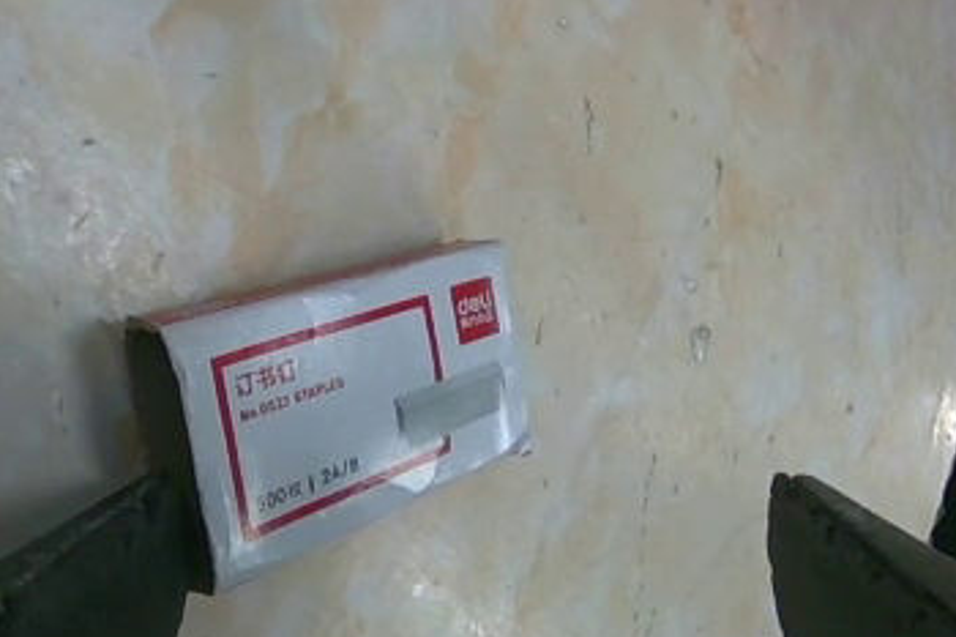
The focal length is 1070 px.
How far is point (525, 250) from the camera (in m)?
0.211
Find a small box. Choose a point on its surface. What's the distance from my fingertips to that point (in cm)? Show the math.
Where the fingertips would meet: pixel (476, 505), depth ≈ 14.9 cm
Small box: pixel (312, 405), depth ≈ 15.6 cm
Forward = object depth - fingertip depth = 15.6 - 14.9 = 0.7 cm
Right of the fingertips ≈ -2.4 cm
Down from the fingertips ≈ -1.4 cm
Total distance = √(forward² + right² + down²) = √(0.7² + (-2.4)² + (-1.4)²) = 2.9 cm
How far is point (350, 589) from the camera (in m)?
0.180
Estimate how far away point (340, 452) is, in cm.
16.1
